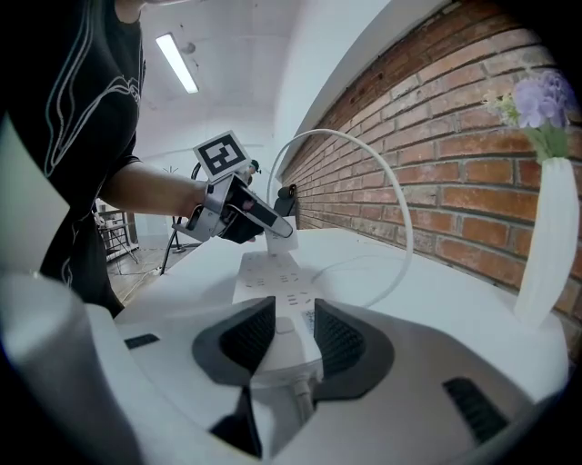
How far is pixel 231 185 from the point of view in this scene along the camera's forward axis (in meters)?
0.178

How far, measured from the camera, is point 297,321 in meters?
0.110

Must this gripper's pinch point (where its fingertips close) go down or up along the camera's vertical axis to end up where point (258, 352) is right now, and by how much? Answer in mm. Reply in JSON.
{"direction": "down", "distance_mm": 34}

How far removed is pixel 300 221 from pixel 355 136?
1023 millimetres

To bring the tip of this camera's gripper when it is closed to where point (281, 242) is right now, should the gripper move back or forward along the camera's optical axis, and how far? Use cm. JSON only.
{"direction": "forward", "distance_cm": 12.4}

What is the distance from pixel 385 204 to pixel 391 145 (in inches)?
7.83

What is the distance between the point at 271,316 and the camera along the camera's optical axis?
0.101m

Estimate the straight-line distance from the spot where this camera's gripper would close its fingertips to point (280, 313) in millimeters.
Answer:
25

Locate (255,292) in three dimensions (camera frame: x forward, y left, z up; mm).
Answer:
(137, 38, -64)

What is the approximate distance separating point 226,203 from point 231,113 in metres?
3.404

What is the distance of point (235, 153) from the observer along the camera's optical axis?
6.61 inches

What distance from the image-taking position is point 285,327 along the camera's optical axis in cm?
10.6

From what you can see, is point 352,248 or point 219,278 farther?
point 352,248

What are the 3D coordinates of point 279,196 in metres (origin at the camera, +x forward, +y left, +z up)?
(1.757, 0.161, 0.475)

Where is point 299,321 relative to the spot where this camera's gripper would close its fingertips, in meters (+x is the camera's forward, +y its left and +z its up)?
(0.004, -0.014, -0.027)

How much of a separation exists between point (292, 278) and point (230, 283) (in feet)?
0.375

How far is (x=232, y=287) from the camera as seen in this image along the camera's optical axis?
0.637 ft

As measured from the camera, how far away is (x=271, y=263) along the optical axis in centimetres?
19.0

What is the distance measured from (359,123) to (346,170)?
0.719 ft

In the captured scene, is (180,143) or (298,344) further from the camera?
(180,143)

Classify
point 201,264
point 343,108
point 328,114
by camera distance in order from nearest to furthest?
point 201,264, point 343,108, point 328,114

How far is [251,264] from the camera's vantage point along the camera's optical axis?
19.0 centimetres

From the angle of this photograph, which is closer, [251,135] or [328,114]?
[328,114]

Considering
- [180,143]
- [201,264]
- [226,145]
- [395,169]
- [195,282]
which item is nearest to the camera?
[226,145]

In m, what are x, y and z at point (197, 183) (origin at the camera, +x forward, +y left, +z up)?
(0.186, 0.149, 0.079)

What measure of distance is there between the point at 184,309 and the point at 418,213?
52.3 cm

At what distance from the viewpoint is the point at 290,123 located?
1060 mm
